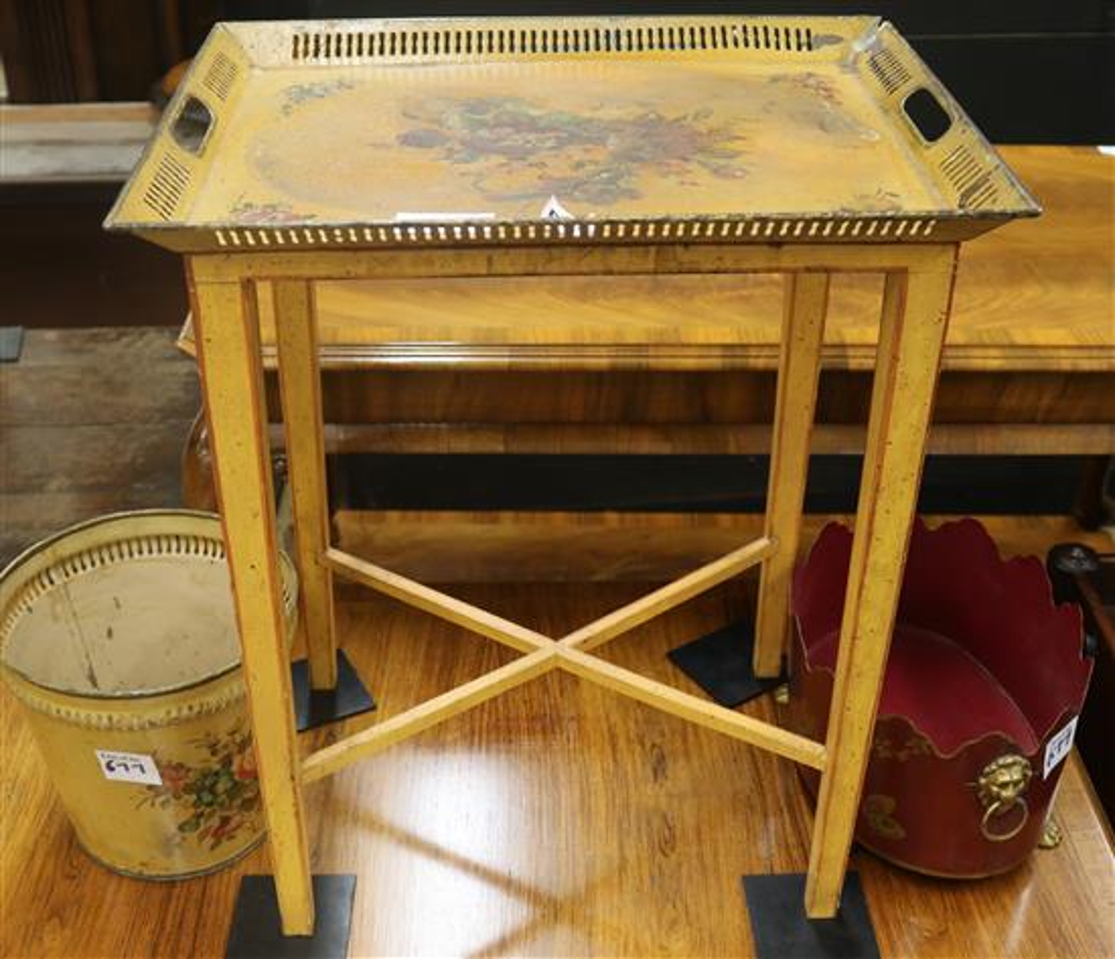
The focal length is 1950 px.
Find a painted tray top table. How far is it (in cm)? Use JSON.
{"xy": [562, 203], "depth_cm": 119.3}
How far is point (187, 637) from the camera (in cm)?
167.8
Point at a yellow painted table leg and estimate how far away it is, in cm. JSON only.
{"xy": [878, 552], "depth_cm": 130.3}
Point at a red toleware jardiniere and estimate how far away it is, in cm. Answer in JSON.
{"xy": [949, 698], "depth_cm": 167.2}
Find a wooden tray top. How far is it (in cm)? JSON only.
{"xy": [562, 138], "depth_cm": 130.1}
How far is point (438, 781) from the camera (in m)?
1.640
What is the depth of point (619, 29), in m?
1.452
